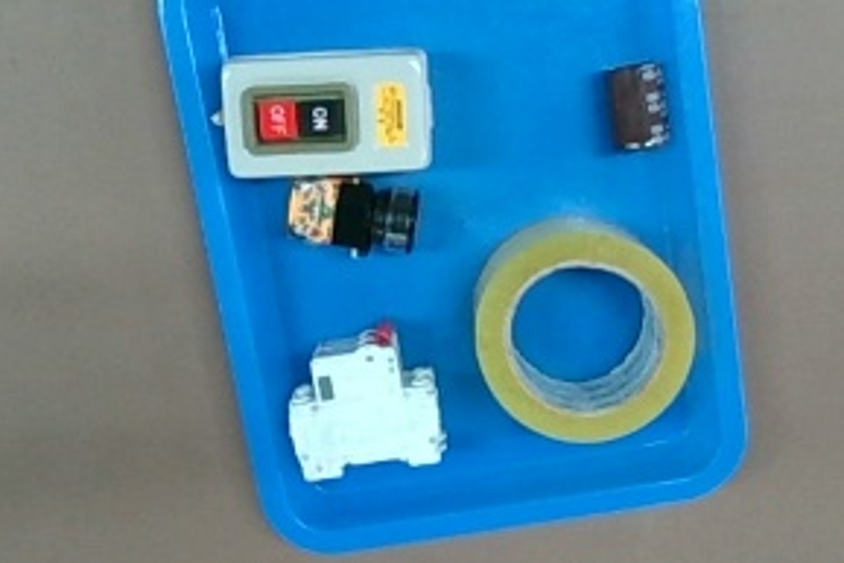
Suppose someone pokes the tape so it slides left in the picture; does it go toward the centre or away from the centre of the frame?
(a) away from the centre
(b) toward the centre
(b)

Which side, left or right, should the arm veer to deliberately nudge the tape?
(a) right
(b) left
(a)

